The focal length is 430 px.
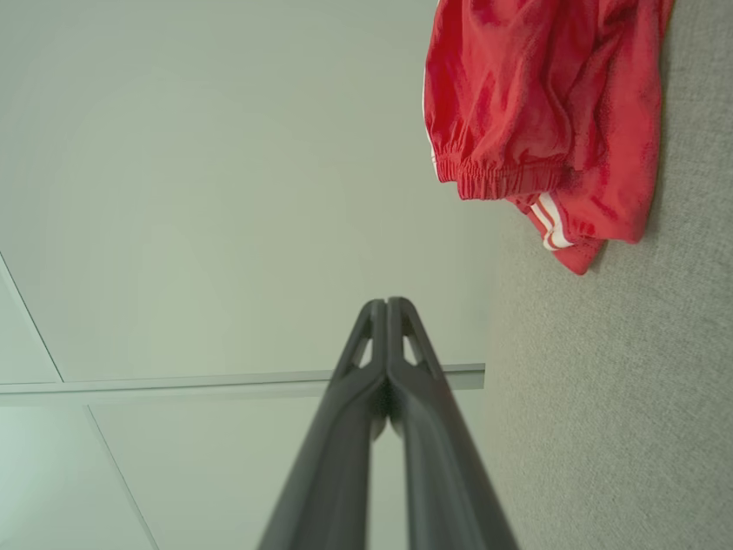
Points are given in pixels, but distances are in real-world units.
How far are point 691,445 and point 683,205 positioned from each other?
0.09 m

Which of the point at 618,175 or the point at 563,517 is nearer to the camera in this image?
the point at 618,175

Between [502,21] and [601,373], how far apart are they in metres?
0.17

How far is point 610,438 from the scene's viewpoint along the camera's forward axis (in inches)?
8.13

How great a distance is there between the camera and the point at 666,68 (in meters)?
0.15

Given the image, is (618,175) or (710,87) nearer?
(710,87)

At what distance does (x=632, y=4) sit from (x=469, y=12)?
62 mm

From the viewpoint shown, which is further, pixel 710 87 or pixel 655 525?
pixel 655 525

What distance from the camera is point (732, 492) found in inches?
5.69

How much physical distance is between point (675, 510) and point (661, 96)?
167 mm

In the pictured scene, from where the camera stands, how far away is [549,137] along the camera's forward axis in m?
0.18

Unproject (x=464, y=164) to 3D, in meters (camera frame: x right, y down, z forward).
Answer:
(0.047, -0.053, 0.203)

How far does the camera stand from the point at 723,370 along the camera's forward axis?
0.14 metres

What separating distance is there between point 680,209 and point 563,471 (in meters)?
0.17

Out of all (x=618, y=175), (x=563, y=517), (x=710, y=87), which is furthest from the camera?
(x=563, y=517)

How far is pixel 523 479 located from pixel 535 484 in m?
0.02

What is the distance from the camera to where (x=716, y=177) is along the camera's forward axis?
0.14 metres

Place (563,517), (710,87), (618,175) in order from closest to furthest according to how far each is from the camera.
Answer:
(710,87) < (618,175) < (563,517)

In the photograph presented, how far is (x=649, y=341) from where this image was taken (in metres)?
0.18

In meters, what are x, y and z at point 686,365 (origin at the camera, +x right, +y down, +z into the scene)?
(0.122, 0.035, 0.159)

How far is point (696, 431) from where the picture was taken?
15.8 cm

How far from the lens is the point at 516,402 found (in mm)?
324

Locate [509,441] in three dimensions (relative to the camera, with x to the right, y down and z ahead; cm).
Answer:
(11.8, 13.7, 35.0)
